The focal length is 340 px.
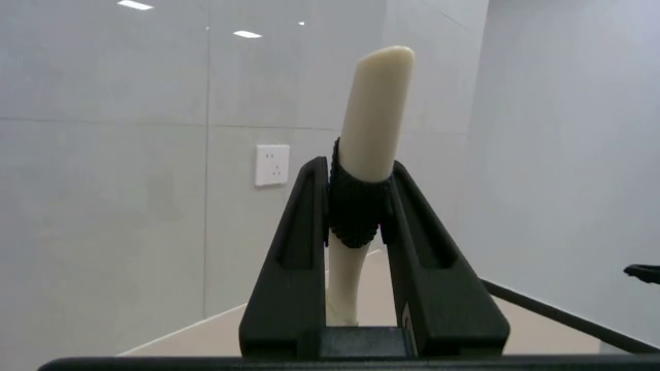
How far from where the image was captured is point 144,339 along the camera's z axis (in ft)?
1.947
